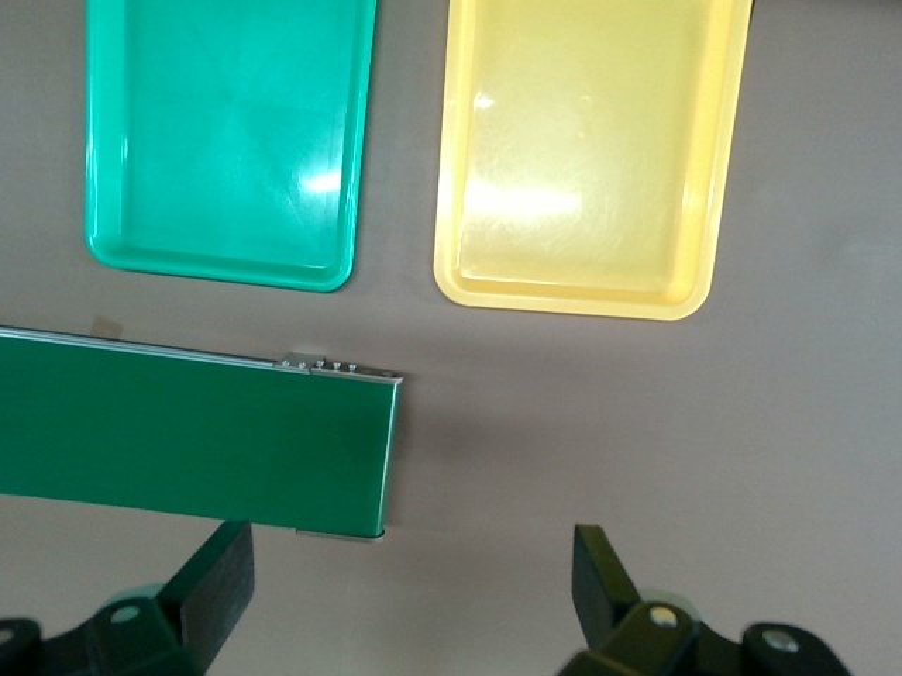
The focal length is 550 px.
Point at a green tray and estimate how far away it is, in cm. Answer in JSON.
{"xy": [223, 144], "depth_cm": 51.9}
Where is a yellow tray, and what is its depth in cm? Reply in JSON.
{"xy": [587, 127], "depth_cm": 51.9}
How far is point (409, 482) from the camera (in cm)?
57.6
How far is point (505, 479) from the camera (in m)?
0.577
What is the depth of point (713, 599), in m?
0.602
